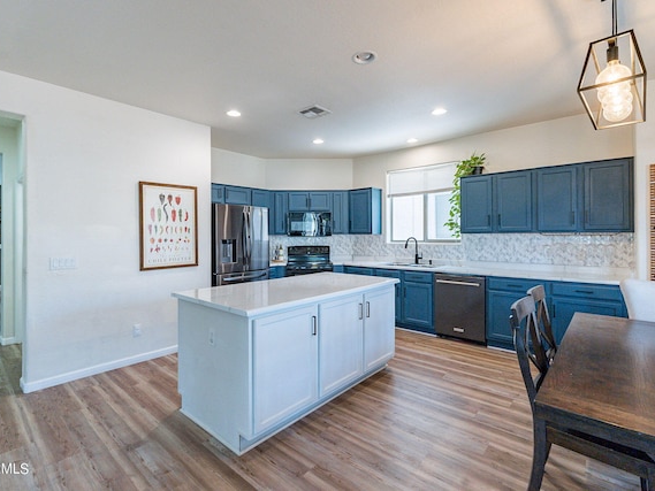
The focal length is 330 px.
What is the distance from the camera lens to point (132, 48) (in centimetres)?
244

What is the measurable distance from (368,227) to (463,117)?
223 cm

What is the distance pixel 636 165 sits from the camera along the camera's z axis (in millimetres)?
3336

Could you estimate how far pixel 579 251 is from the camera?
13.3 feet

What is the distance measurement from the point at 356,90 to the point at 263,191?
289 centimetres

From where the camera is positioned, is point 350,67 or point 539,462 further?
point 350,67

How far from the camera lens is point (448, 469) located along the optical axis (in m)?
1.95

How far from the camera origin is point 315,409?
2583mm

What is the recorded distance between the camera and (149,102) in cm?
343

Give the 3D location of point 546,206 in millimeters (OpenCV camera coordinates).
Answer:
(2527, -455, 3991)

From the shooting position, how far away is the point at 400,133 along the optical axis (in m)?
4.65

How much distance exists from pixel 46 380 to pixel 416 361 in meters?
3.56

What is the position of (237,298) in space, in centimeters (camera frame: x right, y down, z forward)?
(-62, 36, 228)

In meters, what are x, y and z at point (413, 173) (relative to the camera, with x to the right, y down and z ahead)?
(1.39, -1.18, 5.50)

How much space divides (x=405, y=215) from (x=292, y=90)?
309 centimetres

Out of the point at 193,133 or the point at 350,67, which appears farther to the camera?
the point at 193,133

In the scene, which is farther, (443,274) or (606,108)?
(443,274)

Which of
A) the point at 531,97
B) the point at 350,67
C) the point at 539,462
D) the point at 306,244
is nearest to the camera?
the point at 539,462

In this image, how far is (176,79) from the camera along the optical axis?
9.62ft

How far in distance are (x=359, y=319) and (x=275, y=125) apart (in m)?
2.69

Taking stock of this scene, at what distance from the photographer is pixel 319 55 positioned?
260 centimetres

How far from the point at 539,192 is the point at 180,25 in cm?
401

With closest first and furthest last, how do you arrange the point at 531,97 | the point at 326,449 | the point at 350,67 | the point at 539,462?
1. the point at 539,462
2. the point at 326,449
3. the point at 350,67
4. the point at 531,97
